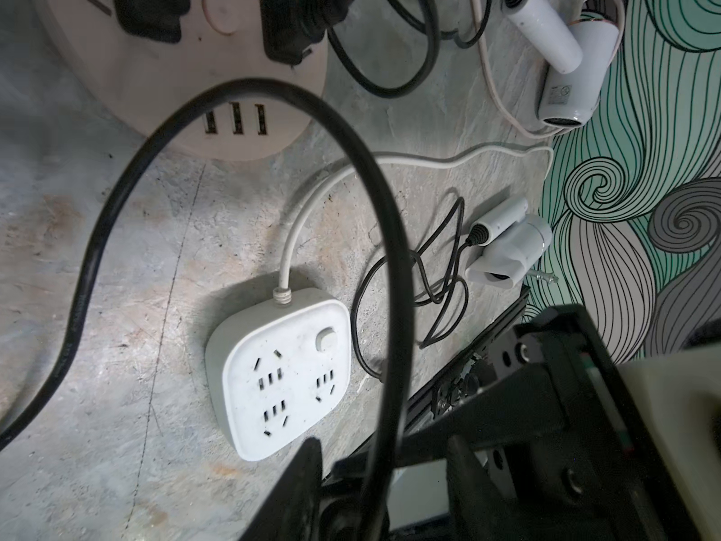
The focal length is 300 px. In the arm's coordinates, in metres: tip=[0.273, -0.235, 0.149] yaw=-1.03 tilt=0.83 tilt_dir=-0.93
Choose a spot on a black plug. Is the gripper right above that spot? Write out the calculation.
Black plug: at (297, 21)
Where the gripper would land: (212, 302)
Gap right in the image ~ 0.038 m
Gap up in the image ~ 0.125 m
Image right, in the arm's axes = (cos(yaw), sin(yaw)) = (cos(-1.03), sin(-1.03)) = (0.515, -0.857)
Image up, in the arm's axes = (-sin(yaw), cos(yaw)) = (0.857, 0.515)
Move = gap right * image right + gap up * image up = 0.038 * (0.515, -0.857) + 0.125 * (0.857, 0.515) = (0.127, 0.032) m
Target = tip + move = (0.273, -0.235) + (0.127, 0.032) = (0.400, -0.203) m
Distance to move = sqrt(0.127**2 + 0.032**2) = 0.131 m
Lined up (within 0.02 m)? 0.131 >= 0.02, so no
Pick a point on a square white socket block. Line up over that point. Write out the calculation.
Square white socket block: at (276, 350)
Where the gripper would land: (212, 302)
Gap right in the image ~ 0.021 m
Gap up in the image ~ -0.030 m
Image right, in the arm's axes = (cos(yaw), sin(yaw)) = (cos(-1.03), sin(-1.03)) = (0.515, -0.857)
Image up, in the arm's axes = (-sin(yaw), cos(yaw)) = (0.857, 0.515)
Move = gap right * image right + gap up * image up = 0.021 * (0.515, -0.857) + (-0.030) * (0.857, 0.515) = (-0.015, -0.033) m
Target = tip + move = (0.273, -0.235) + (-0.015, -0.033) = (0.258, -0.268) m
Distance to move = sqrt((-0.015)**2 + (-0.033)**2) = 0.036 m
Lined up before moving (within 0.02 m)? 0.036 >= 0.02, so no
